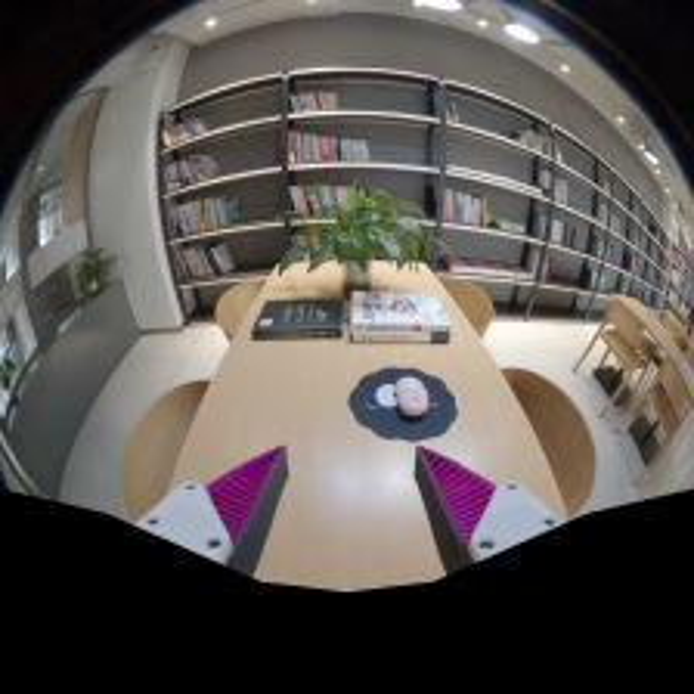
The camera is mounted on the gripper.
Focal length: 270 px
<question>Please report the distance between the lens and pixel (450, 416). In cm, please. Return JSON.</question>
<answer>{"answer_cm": 50.1}</answer>
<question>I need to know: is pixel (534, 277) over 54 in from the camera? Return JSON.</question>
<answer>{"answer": true}</answer>
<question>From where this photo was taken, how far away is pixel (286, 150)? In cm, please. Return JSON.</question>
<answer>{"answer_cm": 149.1}</answer>
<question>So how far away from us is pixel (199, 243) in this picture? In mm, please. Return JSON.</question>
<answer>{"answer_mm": 2141}</answer>
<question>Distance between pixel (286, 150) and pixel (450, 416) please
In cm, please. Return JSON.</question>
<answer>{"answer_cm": 191.3}</answer>
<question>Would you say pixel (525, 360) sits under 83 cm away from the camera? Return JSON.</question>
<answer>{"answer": false}</answer>
